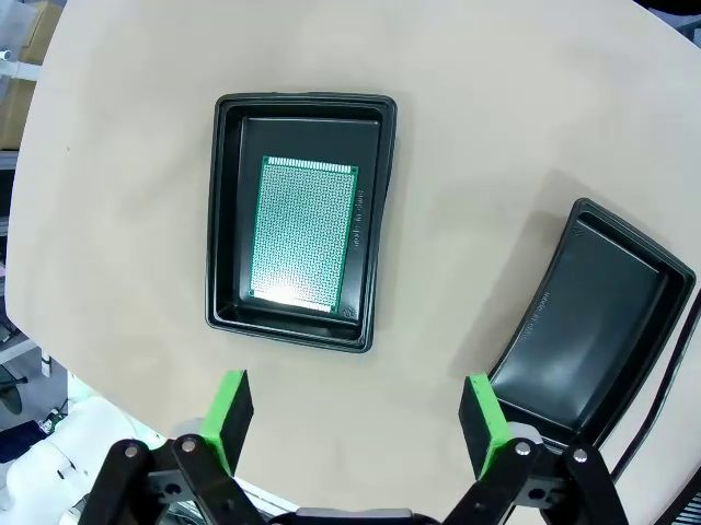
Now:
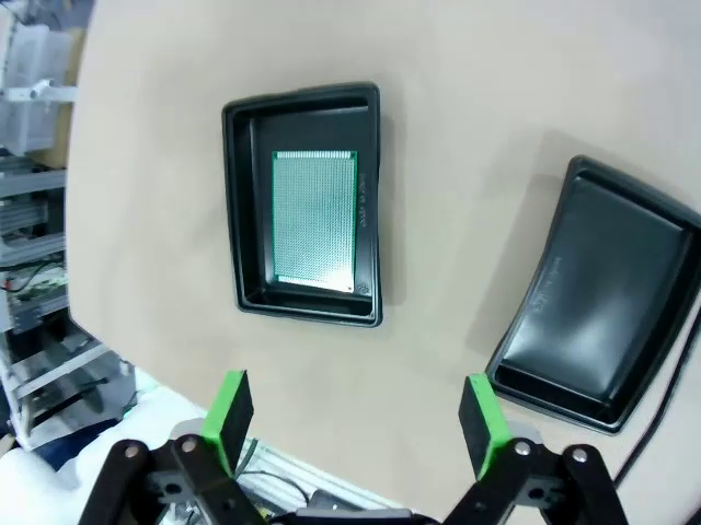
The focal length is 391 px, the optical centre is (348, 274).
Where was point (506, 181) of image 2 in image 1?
[507, 214]
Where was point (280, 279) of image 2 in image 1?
[256, 295]
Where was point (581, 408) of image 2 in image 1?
[553, 435]
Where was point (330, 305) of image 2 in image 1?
[309, 327]
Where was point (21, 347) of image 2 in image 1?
out of view
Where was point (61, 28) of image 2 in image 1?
[26, 2]
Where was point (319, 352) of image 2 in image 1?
[290, 376]
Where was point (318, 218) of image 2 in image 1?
[306, 233]
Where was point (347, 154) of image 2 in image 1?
[347, 169]
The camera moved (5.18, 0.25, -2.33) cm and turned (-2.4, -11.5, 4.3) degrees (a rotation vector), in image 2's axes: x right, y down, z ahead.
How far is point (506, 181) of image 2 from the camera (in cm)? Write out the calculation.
Same point in image 1: (507, 214)
Lens distortion: too large to triangulate
Estimated depth ≈ 27.3 cm
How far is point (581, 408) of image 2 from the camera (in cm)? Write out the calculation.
Same point in image 1: (553, 435)
Lens distortion: too large to triangulate
Estimated depth ≈ 27.1 cm
